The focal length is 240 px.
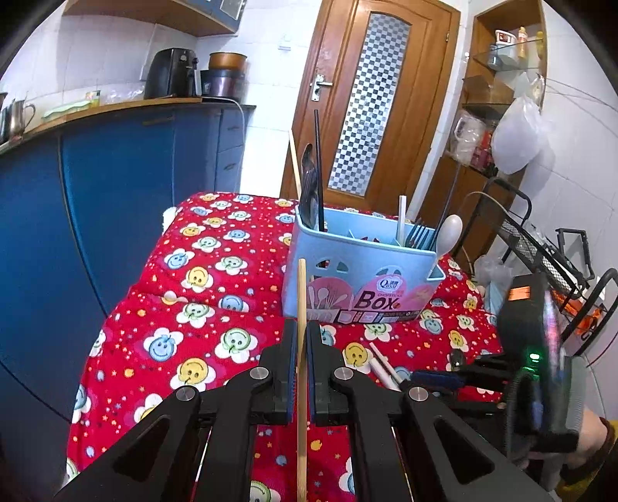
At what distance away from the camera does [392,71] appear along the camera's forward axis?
1.00 meters

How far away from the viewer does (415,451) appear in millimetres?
47

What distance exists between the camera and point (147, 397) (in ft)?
0.48

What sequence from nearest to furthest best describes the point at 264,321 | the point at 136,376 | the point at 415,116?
the point at 136,376
the point at 264,321
the point at 415,116

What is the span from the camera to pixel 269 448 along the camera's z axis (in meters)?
0.14

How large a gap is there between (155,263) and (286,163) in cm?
132.8

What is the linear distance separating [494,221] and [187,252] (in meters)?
0.66

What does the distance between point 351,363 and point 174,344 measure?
0.571ft

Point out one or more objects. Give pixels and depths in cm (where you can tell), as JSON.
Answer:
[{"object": "red smiley tablecloth", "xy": [201, 309], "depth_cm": 23.9}, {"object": "black wire rack", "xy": [541, 251]}, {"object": "light blue utensil box", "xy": [359, 259], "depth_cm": 21.7}, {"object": "wooden door", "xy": [371, 97], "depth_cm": 112.0}, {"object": "bamboo chopstick", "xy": [301, 294], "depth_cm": 13.3}]

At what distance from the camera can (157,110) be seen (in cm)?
51.7

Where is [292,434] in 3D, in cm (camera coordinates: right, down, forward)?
(-0.9, 13.5, 15.5)

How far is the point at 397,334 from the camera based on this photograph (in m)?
0.26

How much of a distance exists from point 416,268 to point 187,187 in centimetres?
97.6

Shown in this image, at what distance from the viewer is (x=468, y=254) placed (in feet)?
2.52

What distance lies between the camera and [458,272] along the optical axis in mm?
422

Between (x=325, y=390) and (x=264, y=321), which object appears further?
(x=264, y=321)

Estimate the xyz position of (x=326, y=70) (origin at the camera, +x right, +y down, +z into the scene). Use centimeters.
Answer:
(13.2, -113.3, 104.9)

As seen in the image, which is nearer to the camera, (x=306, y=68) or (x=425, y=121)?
(x=306, y=68)
